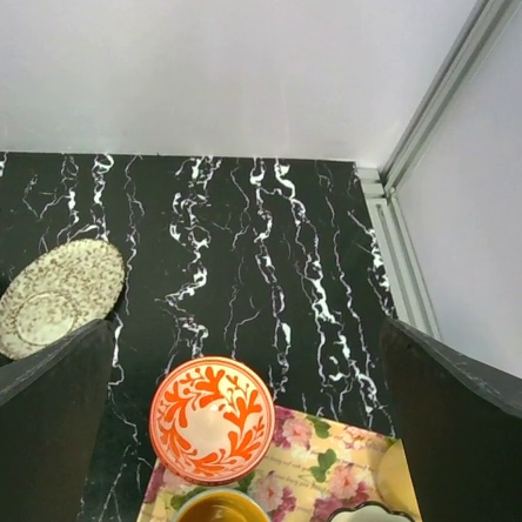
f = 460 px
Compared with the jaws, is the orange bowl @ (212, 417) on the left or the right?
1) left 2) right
1

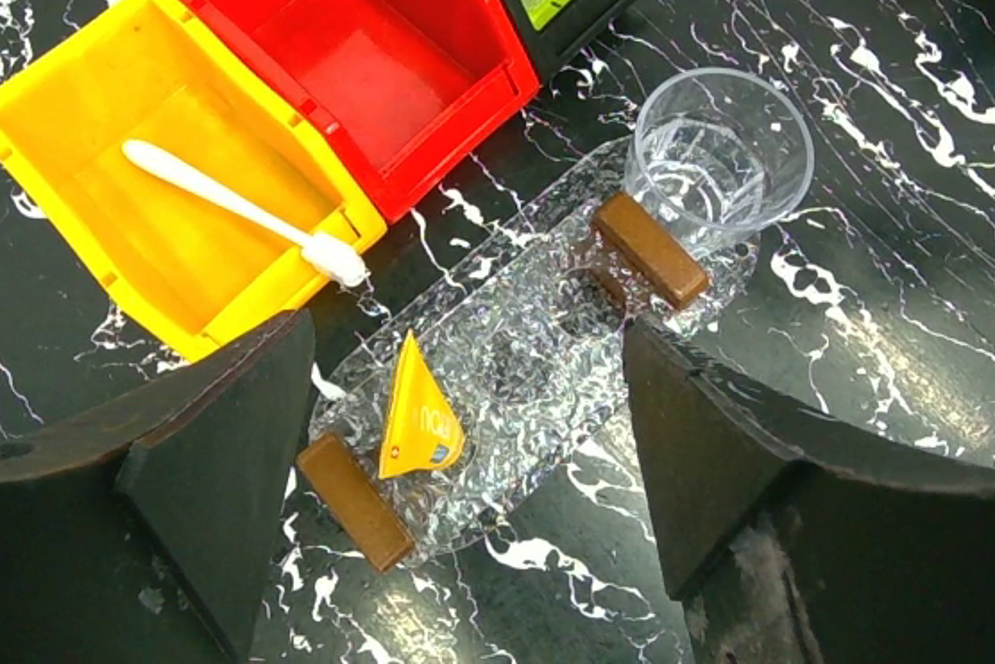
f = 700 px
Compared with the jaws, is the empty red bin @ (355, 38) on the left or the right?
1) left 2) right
1

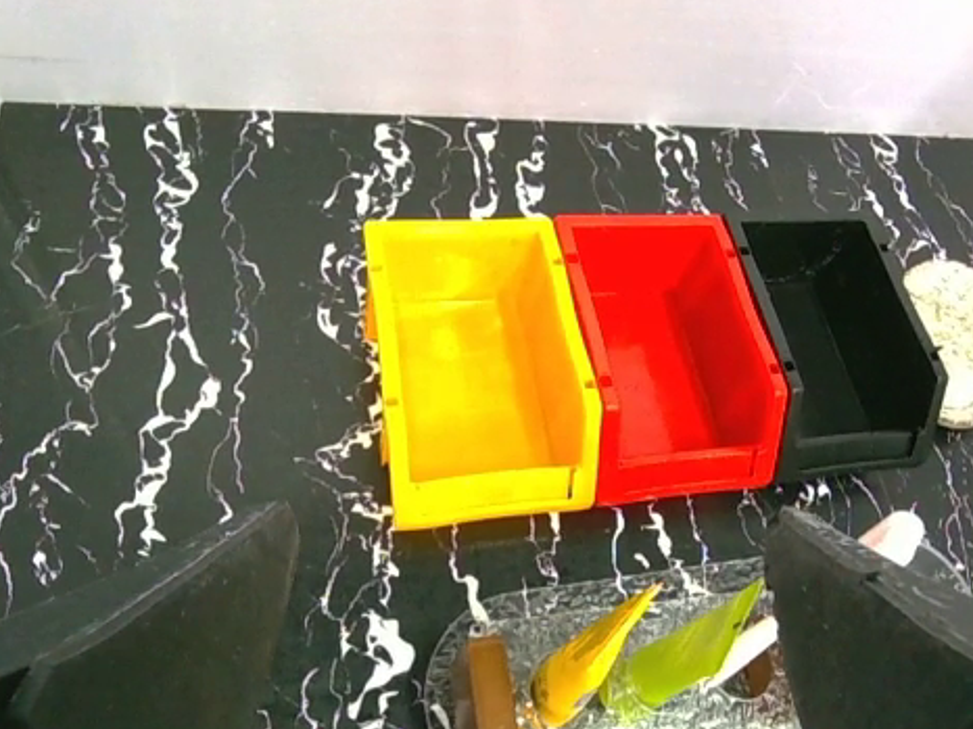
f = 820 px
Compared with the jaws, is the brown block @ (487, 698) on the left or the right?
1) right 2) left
2

